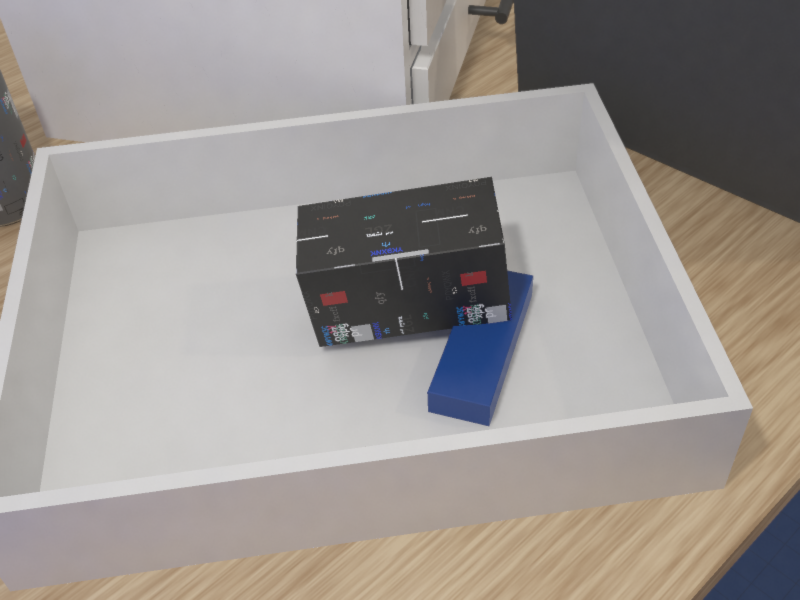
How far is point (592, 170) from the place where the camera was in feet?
2.278

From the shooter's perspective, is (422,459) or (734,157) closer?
(422,459)

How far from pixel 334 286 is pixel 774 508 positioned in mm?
283

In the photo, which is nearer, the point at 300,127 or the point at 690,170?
the point at 300,127

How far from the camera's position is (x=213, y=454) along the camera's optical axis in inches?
22.54

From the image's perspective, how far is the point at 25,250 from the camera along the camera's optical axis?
599 millimetres

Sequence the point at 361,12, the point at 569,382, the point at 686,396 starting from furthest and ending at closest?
the point at 361,12 → the point at 569,382 → the point at 686,396

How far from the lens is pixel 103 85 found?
75.2 centimetres

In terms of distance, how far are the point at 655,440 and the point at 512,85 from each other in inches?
16.65

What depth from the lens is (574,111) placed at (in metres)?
0.701

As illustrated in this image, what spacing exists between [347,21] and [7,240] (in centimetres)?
30.5

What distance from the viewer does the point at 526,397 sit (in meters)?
0.591

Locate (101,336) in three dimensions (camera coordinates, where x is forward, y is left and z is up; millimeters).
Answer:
(643, 201, -25)

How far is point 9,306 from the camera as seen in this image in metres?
0.565

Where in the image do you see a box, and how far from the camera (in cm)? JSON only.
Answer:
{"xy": [403, 262], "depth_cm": 56.4}

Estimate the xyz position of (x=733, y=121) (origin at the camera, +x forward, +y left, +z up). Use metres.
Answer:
(0.668, -0.233, 0.125)

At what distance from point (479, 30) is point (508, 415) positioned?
450mm

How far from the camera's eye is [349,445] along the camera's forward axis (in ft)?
1.878
